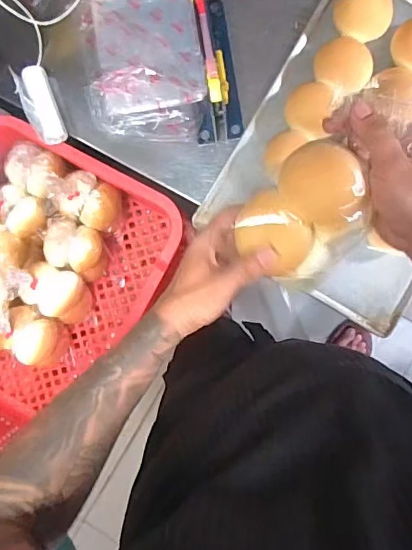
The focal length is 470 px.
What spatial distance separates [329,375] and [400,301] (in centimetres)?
33.5

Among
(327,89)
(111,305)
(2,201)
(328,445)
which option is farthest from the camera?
(111,305)

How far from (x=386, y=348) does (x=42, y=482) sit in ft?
3.900

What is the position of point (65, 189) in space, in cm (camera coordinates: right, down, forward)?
(-22.0, -13.3, 71.8)

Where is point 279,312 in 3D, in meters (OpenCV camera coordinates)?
(0.218, 0.111, 1.416)

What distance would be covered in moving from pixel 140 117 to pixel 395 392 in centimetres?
50.4

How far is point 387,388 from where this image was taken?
0.391m

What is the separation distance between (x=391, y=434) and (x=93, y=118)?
58.1 centimetres

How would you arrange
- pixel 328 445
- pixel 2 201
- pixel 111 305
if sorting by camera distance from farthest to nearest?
1. pixel 111 305
2. pixel 2 201
3. pixel 328 445

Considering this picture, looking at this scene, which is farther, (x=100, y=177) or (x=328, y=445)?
(x=100, y=177)

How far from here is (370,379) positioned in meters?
0.396

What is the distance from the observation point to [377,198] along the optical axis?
401mm

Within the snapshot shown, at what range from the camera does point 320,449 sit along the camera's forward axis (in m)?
0.322

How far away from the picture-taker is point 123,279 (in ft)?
2.997

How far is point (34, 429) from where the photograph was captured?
409 mm

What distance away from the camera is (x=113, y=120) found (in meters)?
0.677

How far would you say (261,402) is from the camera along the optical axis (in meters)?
0.377

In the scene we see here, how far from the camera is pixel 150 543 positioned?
26.3 cm

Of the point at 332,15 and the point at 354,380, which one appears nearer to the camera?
the point at 354,380

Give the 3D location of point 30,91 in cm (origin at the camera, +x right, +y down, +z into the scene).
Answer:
(-25.8, -26.9, 66.9)

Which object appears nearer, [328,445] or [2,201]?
[328,445]

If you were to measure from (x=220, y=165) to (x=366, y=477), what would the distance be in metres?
0.495

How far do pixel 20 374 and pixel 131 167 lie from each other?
515 mm
